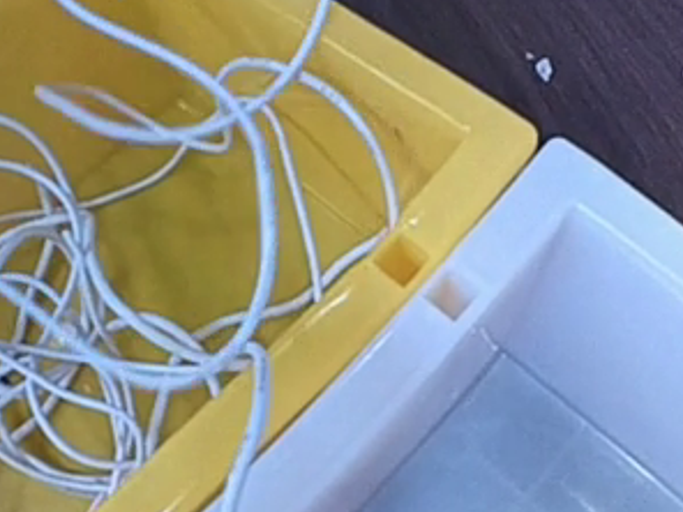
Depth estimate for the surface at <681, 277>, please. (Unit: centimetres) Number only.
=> 12.0
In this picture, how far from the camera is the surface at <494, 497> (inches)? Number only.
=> 7.1
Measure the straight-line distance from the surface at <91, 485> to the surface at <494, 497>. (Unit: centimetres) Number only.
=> 9.7
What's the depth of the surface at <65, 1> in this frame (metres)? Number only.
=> 0.155
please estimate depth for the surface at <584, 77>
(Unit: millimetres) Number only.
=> 231
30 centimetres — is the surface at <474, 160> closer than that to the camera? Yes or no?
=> yes
